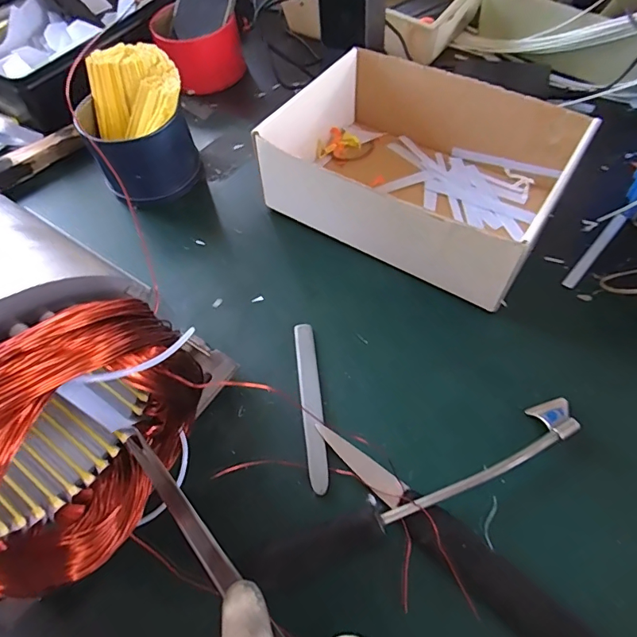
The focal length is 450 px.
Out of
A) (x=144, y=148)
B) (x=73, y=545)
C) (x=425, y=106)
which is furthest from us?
(x=425, y=106)

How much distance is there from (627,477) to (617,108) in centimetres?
42.5

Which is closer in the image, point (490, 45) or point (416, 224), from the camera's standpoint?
point (416, 224)

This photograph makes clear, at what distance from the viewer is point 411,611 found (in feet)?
0.876

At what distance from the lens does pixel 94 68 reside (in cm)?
42.1

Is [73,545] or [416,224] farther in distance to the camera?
[416,224]

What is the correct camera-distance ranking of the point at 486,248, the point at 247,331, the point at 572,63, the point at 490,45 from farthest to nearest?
1. the point at 490,45
2. the point at 572,63
3. the point at 247,331
4. the point at 486,248

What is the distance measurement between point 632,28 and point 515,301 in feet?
1.083

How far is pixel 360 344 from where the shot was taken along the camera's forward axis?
0.363 metres

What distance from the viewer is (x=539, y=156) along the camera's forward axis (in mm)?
427

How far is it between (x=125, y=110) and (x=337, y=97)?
208 millimetres

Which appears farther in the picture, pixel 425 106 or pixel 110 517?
pixel 425 106

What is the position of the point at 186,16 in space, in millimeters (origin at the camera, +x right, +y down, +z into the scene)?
(-168, -383, 573)

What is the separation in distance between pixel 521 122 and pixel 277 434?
13.97 inches

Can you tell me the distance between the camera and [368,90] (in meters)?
0.484

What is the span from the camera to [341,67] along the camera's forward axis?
17.49 inches

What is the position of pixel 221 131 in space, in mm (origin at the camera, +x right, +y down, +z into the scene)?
(-112, -216, 522)

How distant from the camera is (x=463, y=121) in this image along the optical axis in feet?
1.462

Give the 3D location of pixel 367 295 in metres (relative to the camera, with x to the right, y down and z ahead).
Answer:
(0.042, -0.020, 0.391)

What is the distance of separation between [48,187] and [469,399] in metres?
0.478

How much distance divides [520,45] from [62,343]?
596 mm

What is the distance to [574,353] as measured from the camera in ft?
1.155

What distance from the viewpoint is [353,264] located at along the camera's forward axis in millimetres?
412
